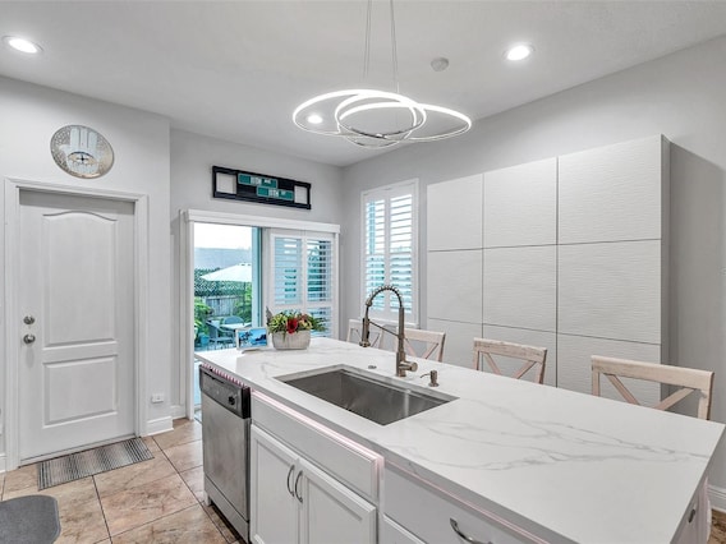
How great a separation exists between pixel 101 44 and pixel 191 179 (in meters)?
1.60

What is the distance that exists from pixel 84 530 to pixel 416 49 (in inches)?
133

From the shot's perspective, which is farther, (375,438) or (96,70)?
(96,70)

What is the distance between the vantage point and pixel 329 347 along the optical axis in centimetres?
255

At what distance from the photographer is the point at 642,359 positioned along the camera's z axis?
2.37 meters

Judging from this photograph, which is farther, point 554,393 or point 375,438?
point 554,393

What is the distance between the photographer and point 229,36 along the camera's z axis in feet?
7.65

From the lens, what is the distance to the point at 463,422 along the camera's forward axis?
4.42 feet

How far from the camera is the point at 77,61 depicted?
8.49ft

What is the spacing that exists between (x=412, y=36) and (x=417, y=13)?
0.20 metres

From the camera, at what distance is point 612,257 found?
249cm

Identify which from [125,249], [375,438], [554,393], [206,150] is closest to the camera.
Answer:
[375,438]

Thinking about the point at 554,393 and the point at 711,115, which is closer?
the point at 554,393

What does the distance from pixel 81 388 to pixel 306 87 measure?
117 inches

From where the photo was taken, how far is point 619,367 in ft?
5.99

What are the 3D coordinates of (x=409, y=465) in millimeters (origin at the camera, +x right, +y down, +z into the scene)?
(126, 524, 1078)

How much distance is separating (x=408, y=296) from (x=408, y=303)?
0.22 feet

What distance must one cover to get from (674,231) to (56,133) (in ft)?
14.3

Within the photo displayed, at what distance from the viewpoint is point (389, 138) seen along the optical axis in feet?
6.98

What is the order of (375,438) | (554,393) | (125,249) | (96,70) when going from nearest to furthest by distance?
(375,438)
(554,393)
(96,70)
(125,249)

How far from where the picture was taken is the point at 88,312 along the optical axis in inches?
126

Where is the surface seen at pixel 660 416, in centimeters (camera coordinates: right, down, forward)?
(105, 52, 143)

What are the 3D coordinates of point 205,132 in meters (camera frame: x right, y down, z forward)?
(-1.56, -1.38, 3.91)
